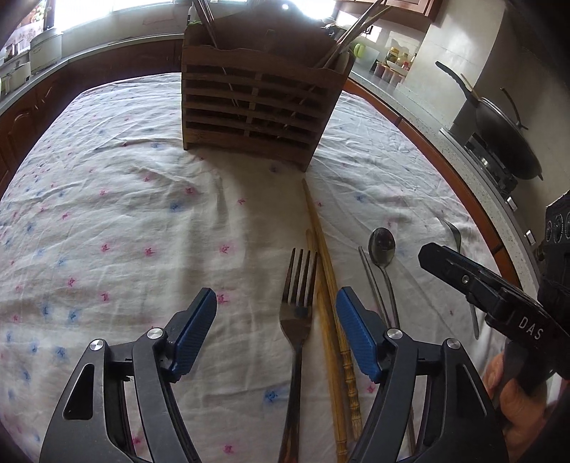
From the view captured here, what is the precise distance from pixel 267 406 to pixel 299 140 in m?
0.226

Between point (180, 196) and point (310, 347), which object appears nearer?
point (310, 347)

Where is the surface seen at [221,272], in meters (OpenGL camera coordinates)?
(-0.036, -0.027, -0.147)

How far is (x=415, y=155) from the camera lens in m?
0.376

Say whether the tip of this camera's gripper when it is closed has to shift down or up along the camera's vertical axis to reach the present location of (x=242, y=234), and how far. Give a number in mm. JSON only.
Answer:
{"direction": "up", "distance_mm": 34}

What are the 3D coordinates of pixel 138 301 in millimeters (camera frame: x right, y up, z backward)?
(-89, -44, -119)

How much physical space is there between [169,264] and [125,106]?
0.308 m

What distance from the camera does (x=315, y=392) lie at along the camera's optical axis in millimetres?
112

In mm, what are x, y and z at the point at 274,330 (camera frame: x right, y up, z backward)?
(0, -62, -132)

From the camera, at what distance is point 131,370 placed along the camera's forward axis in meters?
0.059

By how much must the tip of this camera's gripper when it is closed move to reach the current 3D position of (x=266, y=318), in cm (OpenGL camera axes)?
(-0.5, -2.0, -0.5)

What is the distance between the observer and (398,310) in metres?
0.161

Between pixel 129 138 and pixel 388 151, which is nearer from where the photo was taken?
pixel 129 138

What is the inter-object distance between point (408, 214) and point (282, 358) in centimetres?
22.9

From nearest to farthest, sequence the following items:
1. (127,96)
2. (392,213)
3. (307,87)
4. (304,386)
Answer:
1. (304,386)
2. (307,87)
3. (392,213)
4. (127,96)

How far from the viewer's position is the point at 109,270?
123 millimetres

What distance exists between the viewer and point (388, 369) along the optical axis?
5.9cm

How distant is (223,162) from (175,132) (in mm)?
87

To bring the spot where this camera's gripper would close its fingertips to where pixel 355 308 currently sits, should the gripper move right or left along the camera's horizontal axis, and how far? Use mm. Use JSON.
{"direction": "right", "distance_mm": 38}

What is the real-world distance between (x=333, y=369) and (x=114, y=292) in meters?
0.156

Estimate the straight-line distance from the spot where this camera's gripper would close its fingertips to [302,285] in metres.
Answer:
0.032

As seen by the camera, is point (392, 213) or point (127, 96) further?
point (127, 96)

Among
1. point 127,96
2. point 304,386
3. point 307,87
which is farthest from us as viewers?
point 127,96

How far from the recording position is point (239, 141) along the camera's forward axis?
21.1 centimetres

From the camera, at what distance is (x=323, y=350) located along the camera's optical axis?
130mm

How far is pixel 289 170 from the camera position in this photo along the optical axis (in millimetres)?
230

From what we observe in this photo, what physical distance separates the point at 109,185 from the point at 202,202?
0.100 metres
